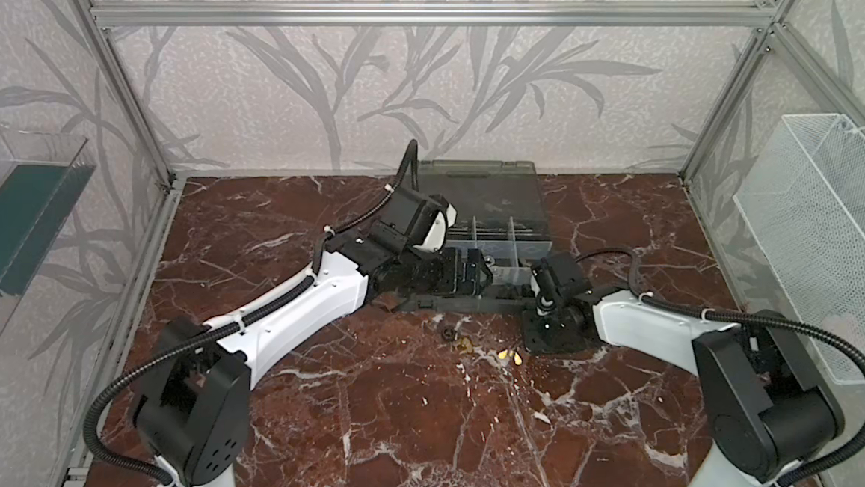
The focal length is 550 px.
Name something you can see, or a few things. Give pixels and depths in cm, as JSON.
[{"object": "aluminium back crossbar", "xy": [750, 14], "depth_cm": 96.6}, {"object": "aluminium frame post", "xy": [724, 107], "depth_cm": 111.6}]
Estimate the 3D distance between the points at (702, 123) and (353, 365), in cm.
89.4
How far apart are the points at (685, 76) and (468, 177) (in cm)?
48.2
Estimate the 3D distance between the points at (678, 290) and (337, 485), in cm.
71.5
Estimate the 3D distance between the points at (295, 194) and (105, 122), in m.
0.393
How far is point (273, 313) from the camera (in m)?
0.528
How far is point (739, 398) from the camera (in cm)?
48.2
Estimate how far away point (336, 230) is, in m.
0.676
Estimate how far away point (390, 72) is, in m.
1.090
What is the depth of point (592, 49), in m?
1.056
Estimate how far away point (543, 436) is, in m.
0.872
